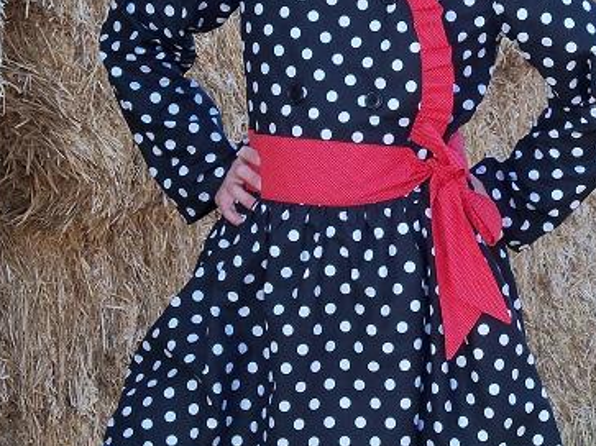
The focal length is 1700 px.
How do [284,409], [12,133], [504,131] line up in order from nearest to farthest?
[284,409] < [12,133] < [504,131]

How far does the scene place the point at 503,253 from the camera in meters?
2.45

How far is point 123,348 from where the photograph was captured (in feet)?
10.7

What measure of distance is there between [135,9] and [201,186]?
28 cm

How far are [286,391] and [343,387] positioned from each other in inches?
3.0

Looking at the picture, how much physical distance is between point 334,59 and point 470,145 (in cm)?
146

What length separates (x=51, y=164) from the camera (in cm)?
297

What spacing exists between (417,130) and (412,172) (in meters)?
0.06

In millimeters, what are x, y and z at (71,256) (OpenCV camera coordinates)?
(-419, 62, 3161)

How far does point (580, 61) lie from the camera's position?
7.93 feet

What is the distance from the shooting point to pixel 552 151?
98.0 inches

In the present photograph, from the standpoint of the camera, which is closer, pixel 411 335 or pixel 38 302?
pixel 411 335

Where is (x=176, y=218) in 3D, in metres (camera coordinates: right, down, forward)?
(-0.23, -0.01, 3.24)

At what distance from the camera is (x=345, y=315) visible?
2.29 metres

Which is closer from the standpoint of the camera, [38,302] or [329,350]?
[329,350]

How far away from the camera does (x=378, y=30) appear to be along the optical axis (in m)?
2.36

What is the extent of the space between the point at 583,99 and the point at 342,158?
0.38 m

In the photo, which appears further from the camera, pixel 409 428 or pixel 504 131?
pixel 504 131

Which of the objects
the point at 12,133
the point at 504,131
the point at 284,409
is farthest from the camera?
the point at 504,131

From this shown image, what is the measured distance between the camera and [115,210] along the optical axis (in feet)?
10.0

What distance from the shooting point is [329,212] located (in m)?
2.35

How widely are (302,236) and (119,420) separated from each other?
35cm

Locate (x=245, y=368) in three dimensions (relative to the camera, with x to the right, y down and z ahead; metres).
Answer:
(-0.07, 0.20, 2.36)
